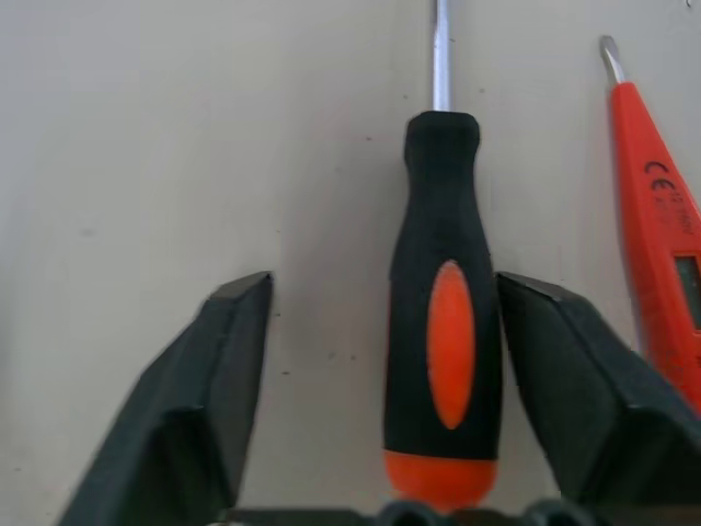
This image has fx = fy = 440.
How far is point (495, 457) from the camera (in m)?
0.085
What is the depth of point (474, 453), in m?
0.082
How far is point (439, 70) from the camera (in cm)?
12.2
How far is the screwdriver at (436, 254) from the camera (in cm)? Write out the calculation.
True size: about 2.0 cm
Opposite edges: (394, 253), (489, 257)
Size in pixels = sqrt((489 - 394)^2 + (257 - 253)^2) = 95 px
Depth = focal length * true size / size in pixels = 440 * 2.0 / 95 = 9.3 cm
